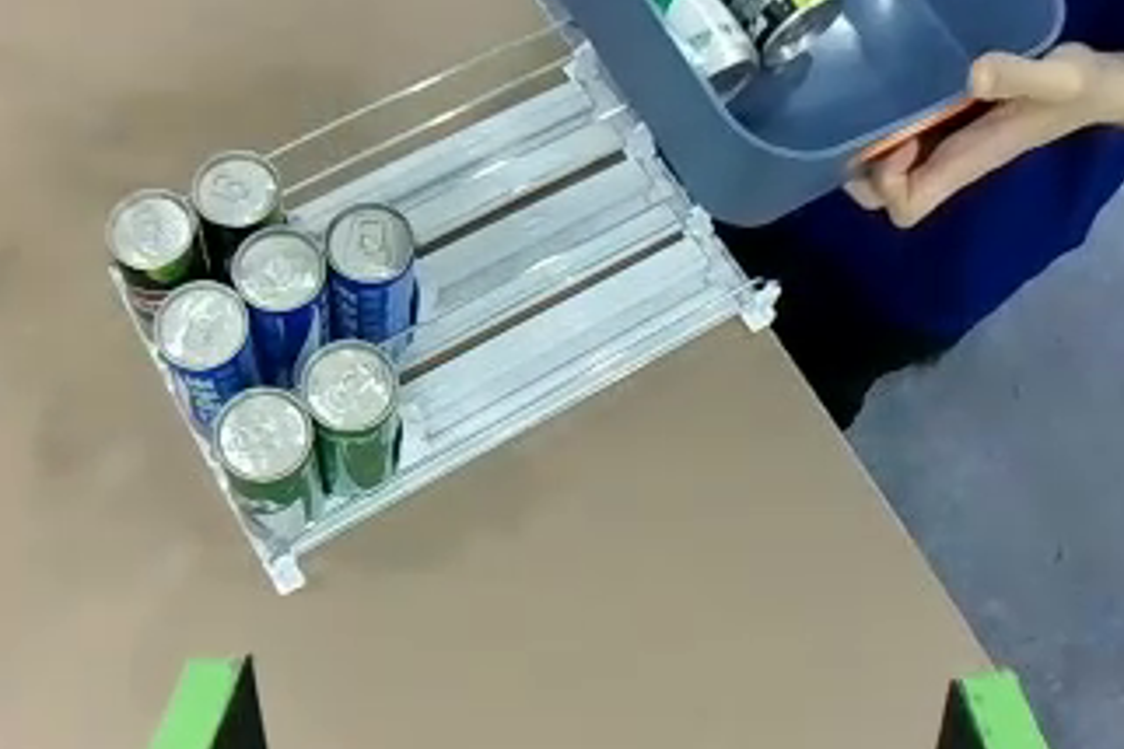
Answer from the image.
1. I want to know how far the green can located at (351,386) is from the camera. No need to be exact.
It's about 66 centimetres away.
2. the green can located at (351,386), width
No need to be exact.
Roughly 5 centimetres.
